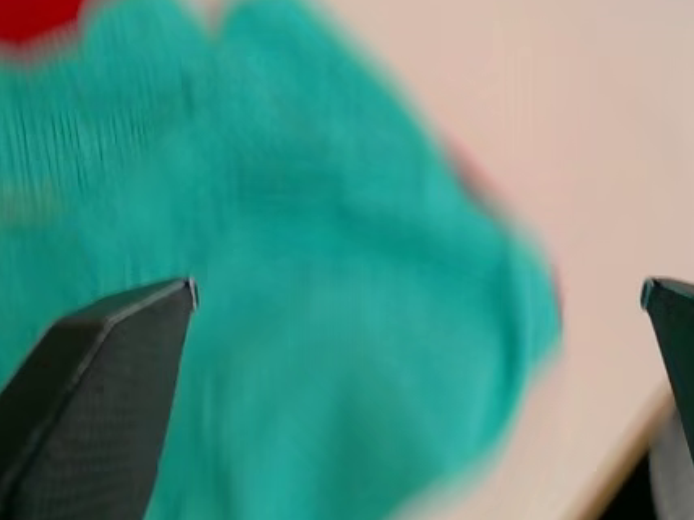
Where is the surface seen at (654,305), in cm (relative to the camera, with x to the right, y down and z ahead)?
(5.2, 0.8, 10.5)

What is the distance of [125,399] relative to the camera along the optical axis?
79 millimetres

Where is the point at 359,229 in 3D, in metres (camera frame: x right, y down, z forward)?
(0.004, -0.010, 0.211)

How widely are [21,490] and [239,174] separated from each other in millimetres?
157

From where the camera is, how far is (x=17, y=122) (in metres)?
0.200

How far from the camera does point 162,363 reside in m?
0.095

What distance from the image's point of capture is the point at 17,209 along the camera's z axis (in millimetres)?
191

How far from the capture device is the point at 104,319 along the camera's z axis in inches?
3.11

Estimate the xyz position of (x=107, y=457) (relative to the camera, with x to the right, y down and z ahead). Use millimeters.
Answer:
(-27, 22, 73)

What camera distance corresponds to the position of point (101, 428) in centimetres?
7.2

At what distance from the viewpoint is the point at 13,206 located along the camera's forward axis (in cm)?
19.1

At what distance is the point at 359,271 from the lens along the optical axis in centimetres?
20.7

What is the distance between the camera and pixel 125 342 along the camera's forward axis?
8.0cm
